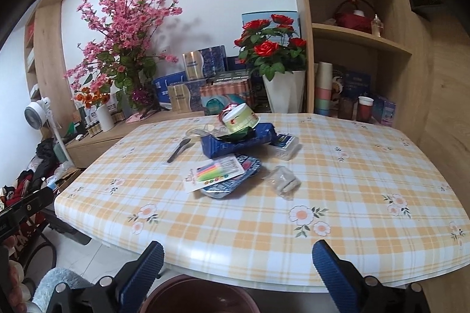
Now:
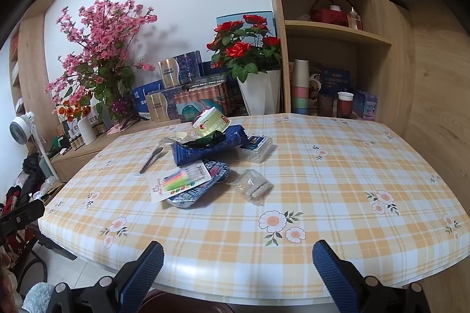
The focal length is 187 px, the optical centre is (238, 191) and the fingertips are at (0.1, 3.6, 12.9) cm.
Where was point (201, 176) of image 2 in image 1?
[234, 169]
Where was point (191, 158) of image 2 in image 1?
[224, 151]
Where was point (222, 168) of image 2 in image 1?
[255, 163]
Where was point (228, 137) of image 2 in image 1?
[258, 133]
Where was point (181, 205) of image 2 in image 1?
[215, 195]
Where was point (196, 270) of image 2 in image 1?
[231, 257]
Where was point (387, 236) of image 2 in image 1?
[400, 236]
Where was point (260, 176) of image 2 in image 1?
[291, 173]
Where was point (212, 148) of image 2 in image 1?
[245, 143]
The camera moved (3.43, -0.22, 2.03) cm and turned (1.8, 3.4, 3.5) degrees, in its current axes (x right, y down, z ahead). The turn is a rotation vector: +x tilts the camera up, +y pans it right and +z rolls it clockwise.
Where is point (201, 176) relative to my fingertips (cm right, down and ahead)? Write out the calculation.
Same point in image 1: (234, 169)
Lens distortion: small
Corrected for the turn = (234, 169) rotated by (-1.8, -3.4, -3.5) degrees = (222, 175)
Disparity in x = 222 - 201 = 21 px
Pixels from centre = 222 - 238 = -16 px
Depth = (focal length · move right - pixels from centre · move ahead) / disparity = (187 · 3.43 - (-16) · 2.03) / 21 = (641.41 - (-32.48)) / 21 = 673.89 / 21 = 32.1 cm
Right of the camera ≈ -6.5 cm
Down from the camera ≈ -2.6 cm
From the fingertips = (right, down, depth) - fingertips = (-6.5, -2.6, 32.1) - (0.1, 3.6, 12.9) = (-6.6, -6.2, 19.2) cm
Would the fingertips close on that exact spot? no
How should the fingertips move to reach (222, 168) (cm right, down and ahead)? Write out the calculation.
Same point in image 1: (255, 163)
Lens distortion: small
Corrected for the turn = (255, 163) rotated by (-1.8, -3.4, -3.5) degrees = (242, 168)
Disparity in x = 242 - 222 = 20 px
Pixels from centre = 242 - 238 = 4 px
Depth = (focal length · move right - pixels from centre · move ahead) / disparity = (187 · 3.43 - 4 · 2.03) / 20 = (641.41 - 8.12) / 20 = 633.29 / 20 = 31.7 cm
Right of the camera = (x - centre x) · depth / focal length = (222 - 238) · 31.7 / 187 = -2.7 cm
Down from the camera = (y - centre y) · depth / focal length = (168 - 191) · 31.7 / 187 = -3.9 cm
From the fingertips = (right, down, depth) - fingertips = (-2.7, -3.9, 31.7) - (0.1, 3.6, 12.9) = (-2.8, -7.5, 18.8) cm
Would the fingertips close on that exact spot? no
